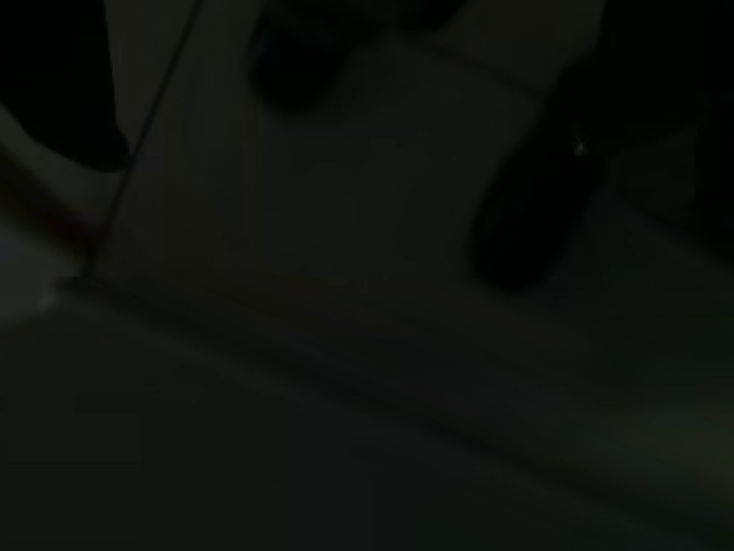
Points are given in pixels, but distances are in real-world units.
Distance (pixel (318, 117), pixel (469, 199))	0.12 metres.
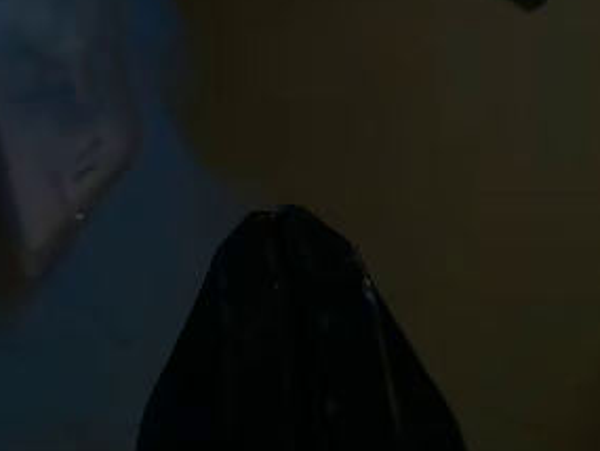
Distance (pixel (285, 218), pixel (392, 380))	0.03 metres.
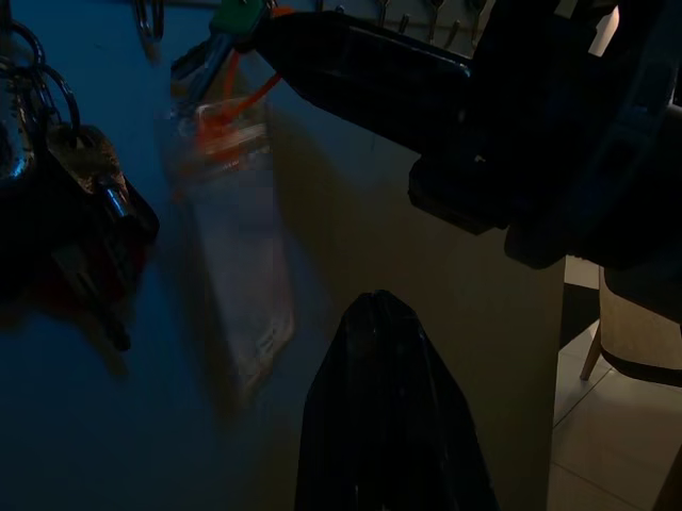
Distance (pixel (312, 422), pixel (157, 235))	0.10 metres.
